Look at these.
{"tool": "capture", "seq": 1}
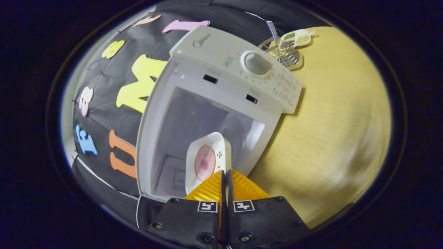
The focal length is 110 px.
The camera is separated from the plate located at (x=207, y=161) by 19.6 centimeters.
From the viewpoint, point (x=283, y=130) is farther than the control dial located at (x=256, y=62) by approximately 9.0 centimeters.
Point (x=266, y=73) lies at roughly 13.4 centimeters from the camera.
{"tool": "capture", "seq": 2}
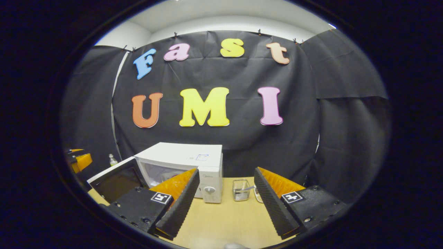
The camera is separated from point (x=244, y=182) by 50.0 centimeters.
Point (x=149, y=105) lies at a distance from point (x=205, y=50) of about 63.6 centimeters.
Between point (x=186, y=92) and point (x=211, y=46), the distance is 47.9 centimeters.
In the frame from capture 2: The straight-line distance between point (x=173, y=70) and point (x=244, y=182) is 97.0 centimeters.
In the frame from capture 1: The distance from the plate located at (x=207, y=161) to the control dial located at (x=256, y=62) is 20.1 centimeters.
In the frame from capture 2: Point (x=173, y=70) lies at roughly 68.2 centimeters from the camera.
